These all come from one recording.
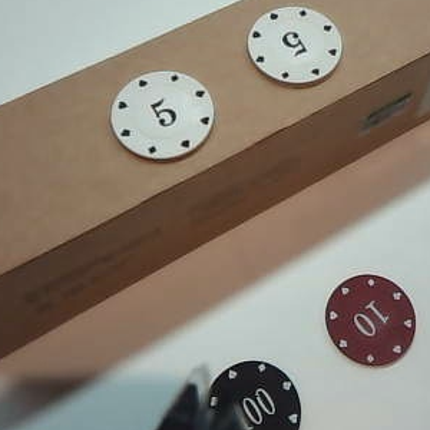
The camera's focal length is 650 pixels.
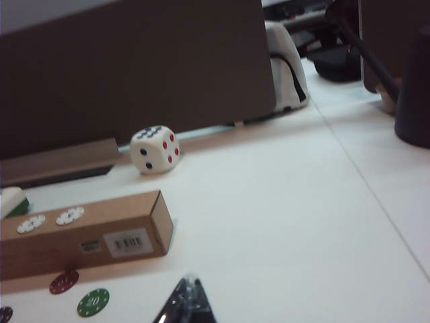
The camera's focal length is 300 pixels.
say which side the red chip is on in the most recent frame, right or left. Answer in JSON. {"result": "left"}
